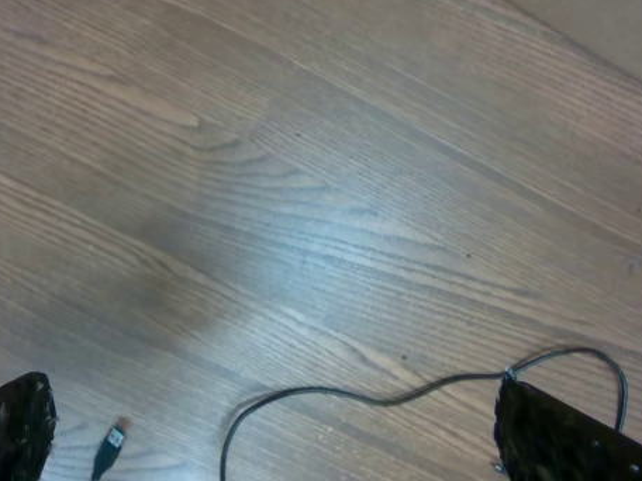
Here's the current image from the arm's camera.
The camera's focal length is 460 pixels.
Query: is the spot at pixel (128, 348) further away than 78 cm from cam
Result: no
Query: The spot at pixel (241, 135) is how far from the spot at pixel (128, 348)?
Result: about 21.5 cm
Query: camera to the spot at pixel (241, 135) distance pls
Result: about 41.6 cm
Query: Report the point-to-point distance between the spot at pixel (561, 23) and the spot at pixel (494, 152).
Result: about 14.9 cm
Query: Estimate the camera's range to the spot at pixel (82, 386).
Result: about 38.0 cm
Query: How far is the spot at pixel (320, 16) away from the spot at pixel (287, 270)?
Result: about 24.4 cm
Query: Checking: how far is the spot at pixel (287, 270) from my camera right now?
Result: about 42.3 cm
